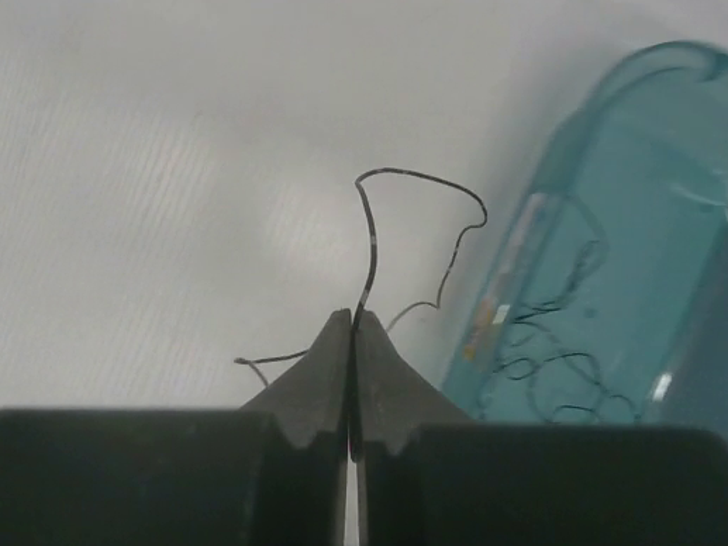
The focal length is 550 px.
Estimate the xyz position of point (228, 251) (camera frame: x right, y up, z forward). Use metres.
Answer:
(-0.096, 0.016, 0.388)

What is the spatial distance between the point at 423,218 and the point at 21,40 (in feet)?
0.95

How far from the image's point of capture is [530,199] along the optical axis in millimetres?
377

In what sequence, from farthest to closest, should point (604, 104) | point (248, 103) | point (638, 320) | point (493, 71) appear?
point (638, 320)
point (493, 71)
point (248, 103)
point (604, 104)

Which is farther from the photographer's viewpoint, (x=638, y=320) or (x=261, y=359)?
(x=638, y=320)

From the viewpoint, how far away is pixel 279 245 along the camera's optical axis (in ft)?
1.29

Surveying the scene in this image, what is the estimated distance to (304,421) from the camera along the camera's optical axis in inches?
2.91

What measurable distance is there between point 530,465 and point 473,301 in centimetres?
40.5

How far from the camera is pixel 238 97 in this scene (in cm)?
36.4

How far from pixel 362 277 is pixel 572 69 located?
22.6cm

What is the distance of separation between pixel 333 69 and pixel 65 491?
0.37 meters

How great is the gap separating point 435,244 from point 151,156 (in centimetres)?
21.2

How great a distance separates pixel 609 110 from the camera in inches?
16.13

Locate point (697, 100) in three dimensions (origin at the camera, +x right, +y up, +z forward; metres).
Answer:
(0.235, 0.122, 0.383)

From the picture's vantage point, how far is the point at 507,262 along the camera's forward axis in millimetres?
368

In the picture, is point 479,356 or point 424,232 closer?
point 479,356

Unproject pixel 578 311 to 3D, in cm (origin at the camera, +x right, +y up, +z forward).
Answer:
(17.1, -3.0, 44.2)

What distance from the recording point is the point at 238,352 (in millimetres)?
403

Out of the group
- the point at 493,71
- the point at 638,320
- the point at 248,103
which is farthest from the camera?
the point at 638,320

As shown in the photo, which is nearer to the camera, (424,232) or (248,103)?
(248,103)

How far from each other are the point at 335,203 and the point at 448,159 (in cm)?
9.0

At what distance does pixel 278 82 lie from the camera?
0.37m

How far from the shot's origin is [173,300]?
38.5 centimetres
